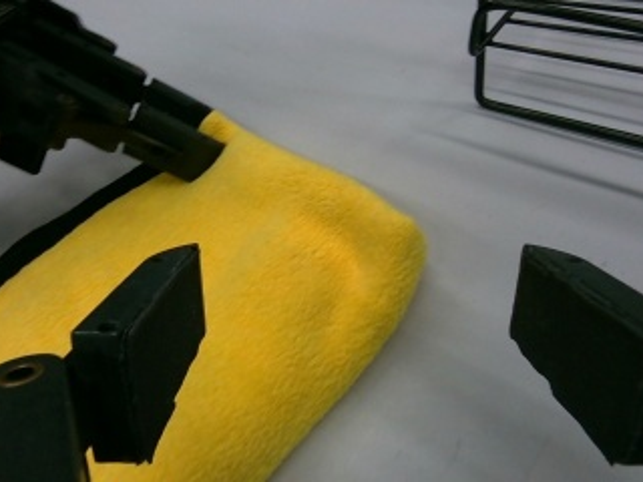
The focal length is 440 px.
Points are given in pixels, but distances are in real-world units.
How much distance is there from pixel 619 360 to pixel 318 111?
0.638 ft

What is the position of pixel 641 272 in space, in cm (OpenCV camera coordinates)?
(10.8, 1.0, 14.6)

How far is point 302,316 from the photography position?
14.3cm

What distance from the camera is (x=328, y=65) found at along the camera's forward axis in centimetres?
25.8

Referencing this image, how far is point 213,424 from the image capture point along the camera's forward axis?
0.129 metres

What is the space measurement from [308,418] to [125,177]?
168 millimetres

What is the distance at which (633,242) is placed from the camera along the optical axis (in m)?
0.153

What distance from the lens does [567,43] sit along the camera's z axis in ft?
0.730

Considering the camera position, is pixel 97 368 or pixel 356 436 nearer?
pixel 97 368

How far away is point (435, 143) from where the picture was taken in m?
0.202

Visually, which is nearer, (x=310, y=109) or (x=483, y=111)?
(x=483, y=111)

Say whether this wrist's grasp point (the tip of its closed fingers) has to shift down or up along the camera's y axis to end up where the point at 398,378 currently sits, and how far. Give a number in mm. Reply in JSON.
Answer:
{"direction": "down", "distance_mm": 39}

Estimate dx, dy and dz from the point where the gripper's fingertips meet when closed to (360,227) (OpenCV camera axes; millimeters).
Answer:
(5, -11, 38)

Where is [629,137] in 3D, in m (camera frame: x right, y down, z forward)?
(0.124, -0.042, 0.176)

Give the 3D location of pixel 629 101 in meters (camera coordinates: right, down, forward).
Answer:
(0.136, -0.061, 0.191)

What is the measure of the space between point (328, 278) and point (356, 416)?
0.045m

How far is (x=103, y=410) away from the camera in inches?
2.56

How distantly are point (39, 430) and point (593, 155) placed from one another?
201 mm

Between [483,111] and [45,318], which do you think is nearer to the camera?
[45,318]

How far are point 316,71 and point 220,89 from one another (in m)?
0.061

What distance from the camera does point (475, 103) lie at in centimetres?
21.2

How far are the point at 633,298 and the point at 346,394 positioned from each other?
94mm

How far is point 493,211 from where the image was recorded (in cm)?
17.3

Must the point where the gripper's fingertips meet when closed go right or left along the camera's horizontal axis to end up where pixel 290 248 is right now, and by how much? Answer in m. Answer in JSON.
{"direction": "left", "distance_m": 0.019}

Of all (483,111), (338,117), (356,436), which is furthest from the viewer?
(338,117)

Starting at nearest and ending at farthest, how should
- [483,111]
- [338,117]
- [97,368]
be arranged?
[97,368] < [483,111] < [338,117]

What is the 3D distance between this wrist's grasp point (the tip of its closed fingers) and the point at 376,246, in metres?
0.036
